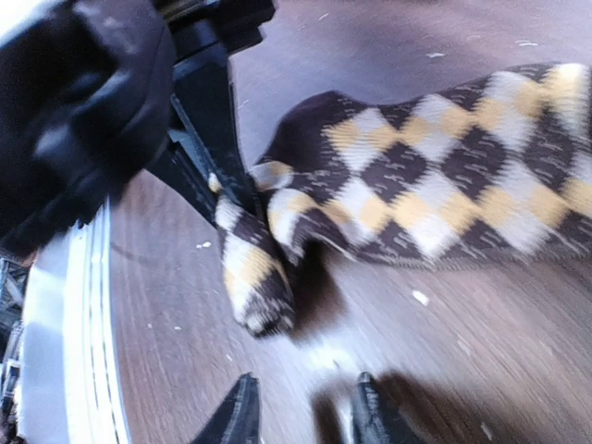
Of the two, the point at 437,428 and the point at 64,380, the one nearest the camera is the point at 437,428.
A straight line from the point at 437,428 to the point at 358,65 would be 17.7 cm long.
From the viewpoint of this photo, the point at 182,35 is 8.8 cm away.
